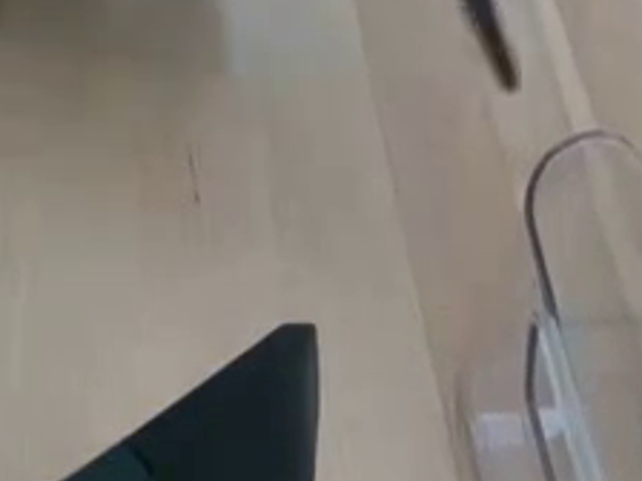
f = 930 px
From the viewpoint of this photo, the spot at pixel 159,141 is 14 inches away.
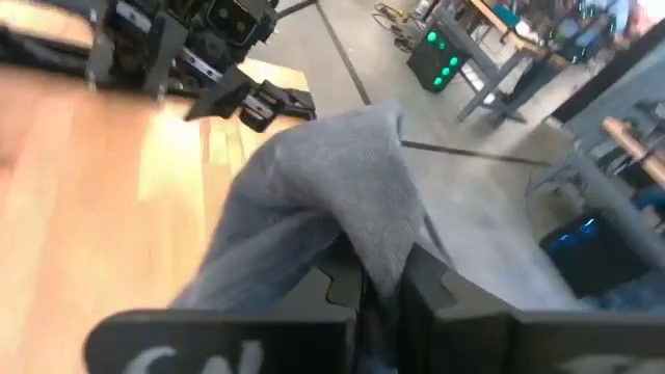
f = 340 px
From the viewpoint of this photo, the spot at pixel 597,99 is 148 inches away.
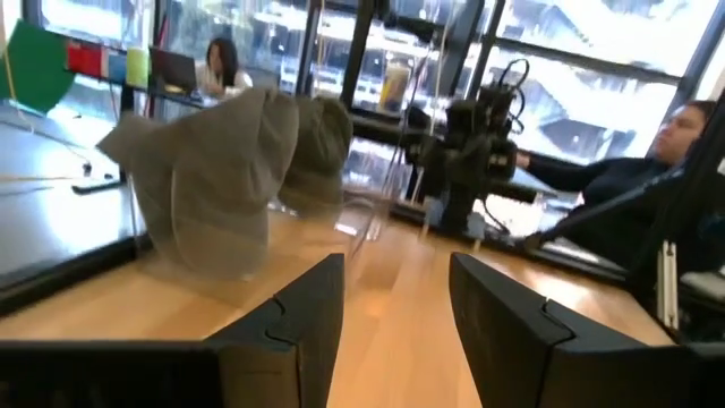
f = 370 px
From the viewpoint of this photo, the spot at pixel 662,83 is 115 inches away.
